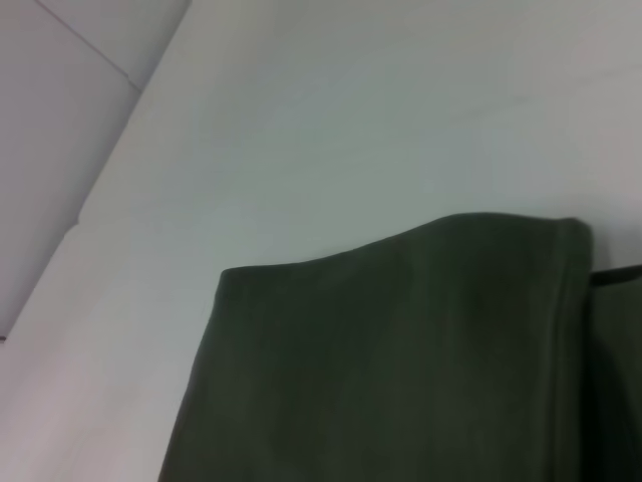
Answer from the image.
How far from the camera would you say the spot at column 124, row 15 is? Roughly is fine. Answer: About 86 cm
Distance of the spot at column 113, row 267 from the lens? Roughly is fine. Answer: About 61 cm
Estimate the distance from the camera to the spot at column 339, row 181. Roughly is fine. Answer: About 43 cm
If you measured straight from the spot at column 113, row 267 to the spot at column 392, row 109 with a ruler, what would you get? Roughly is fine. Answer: About 34 cm
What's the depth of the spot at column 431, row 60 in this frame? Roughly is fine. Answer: About 43 cm
